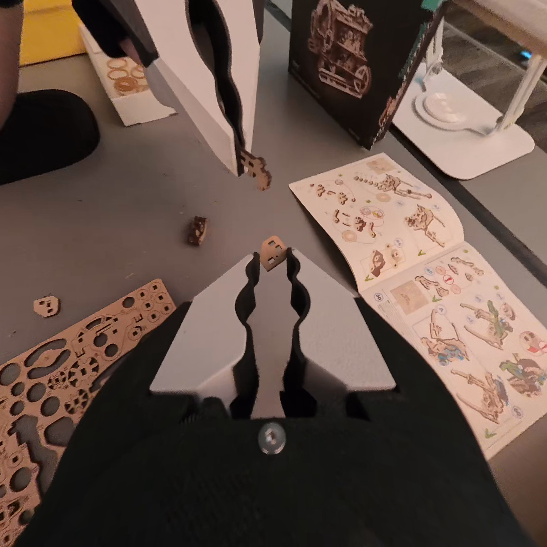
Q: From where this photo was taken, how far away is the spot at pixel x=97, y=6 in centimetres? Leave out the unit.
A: 10.4
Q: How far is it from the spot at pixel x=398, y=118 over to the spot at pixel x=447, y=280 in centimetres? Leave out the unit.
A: 24.5
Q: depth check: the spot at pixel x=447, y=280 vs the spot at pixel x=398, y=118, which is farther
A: spot at pixel x=398, y=118
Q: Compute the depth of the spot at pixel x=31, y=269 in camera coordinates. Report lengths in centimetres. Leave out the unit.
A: 22.4
